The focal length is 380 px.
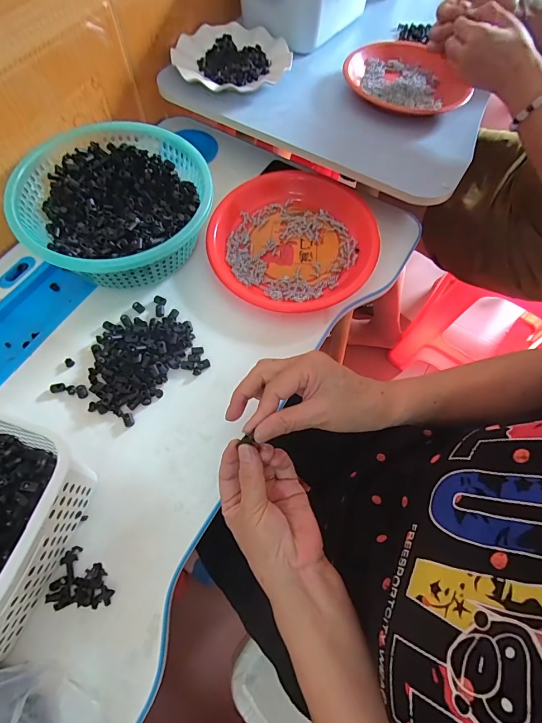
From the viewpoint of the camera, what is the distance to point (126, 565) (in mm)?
375

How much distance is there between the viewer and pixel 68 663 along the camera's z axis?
0.336m

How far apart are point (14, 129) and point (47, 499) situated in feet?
1.534

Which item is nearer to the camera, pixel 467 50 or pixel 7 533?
pixel 7 533

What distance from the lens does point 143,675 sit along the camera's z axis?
1.113 feet

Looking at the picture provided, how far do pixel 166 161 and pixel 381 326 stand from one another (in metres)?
0.819

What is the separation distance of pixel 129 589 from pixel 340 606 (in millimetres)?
204

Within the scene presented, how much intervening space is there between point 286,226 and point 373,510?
0.394m

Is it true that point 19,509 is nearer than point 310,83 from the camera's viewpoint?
Yes

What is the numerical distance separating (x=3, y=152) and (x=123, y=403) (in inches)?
14.35

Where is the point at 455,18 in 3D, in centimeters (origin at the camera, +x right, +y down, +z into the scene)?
(26.1, -48.7, 53.6)

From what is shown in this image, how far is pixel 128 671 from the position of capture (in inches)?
13.34

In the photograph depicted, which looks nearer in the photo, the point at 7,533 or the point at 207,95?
the point at 7,533

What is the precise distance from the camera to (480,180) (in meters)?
0.758

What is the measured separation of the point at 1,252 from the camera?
21.67 inches

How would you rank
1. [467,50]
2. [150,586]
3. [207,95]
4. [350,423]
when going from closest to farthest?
1. [350,423]
2. [150,586]
3. [467,50]
4. [207,95]

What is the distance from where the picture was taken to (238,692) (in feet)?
1.657

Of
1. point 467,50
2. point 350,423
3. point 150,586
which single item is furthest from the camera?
point 467,50

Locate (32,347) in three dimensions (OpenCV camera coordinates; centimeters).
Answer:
(-30.8, -1.8, 48.7)

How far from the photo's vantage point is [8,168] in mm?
497

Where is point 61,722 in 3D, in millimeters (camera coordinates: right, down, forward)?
(-159, 274, 286)

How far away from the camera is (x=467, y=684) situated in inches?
7.19

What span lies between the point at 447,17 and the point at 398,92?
106mm
